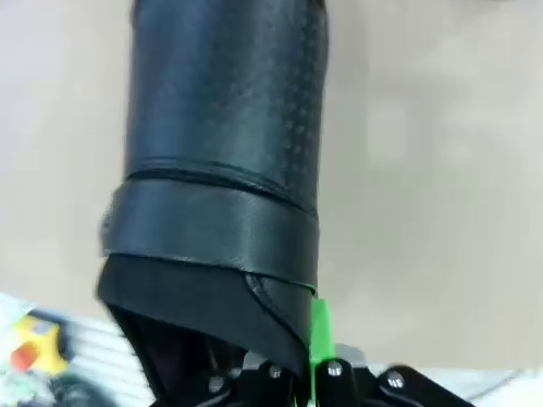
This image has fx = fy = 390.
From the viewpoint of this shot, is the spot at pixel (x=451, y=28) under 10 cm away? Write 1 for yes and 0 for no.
0
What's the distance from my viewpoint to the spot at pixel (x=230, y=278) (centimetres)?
9.9 cm
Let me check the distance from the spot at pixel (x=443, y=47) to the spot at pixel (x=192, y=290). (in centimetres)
24.0 cm
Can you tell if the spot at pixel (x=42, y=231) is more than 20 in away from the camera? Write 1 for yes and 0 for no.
0
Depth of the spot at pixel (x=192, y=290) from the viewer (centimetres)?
9.7 cm
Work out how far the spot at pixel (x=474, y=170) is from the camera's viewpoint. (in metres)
0.258 m
